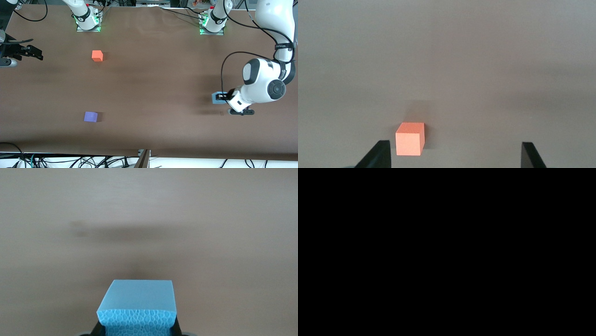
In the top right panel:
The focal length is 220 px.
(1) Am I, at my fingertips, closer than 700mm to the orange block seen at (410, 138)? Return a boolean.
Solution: True
